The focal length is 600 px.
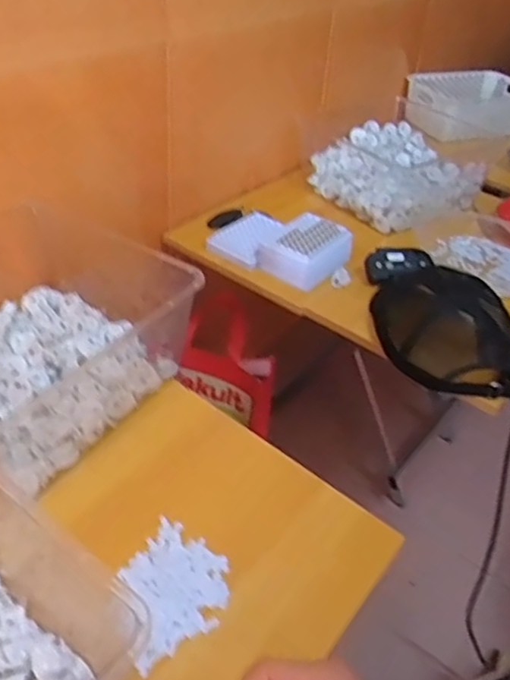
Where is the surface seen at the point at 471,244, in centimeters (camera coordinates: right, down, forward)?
(39.5, -17.5, 108.6)

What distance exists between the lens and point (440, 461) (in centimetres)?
134.2

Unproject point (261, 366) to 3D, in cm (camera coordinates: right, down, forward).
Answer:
(1.2, 4.6, 114.7)

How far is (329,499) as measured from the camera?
2.177 feet

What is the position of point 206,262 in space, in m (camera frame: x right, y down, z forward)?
(-0.079, -0.129, 0.987)

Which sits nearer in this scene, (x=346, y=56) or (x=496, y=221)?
(x=496, y=221)

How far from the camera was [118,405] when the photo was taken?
69.5 centimetres

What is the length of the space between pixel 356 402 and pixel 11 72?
2.843ft

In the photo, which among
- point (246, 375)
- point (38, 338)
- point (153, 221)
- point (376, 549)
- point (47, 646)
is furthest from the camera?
point (246, 375)

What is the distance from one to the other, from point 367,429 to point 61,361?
28.95 inches

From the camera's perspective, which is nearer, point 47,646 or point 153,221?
point 47,646

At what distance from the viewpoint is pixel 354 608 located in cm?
61.0

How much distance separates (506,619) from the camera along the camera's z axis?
1074mm

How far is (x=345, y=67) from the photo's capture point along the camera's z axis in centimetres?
156.2

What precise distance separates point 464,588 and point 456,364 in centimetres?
53.1

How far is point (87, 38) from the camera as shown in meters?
0.77

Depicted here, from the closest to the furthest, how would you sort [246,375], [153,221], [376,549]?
[376,549], [153,221], [246,375]

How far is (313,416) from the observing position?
50.52 inches

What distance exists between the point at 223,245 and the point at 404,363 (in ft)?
1.17

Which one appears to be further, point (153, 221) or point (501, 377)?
point (153, 221)

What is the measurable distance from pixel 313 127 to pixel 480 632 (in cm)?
99.0

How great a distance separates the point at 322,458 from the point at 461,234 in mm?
543

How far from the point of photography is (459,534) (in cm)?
122.0
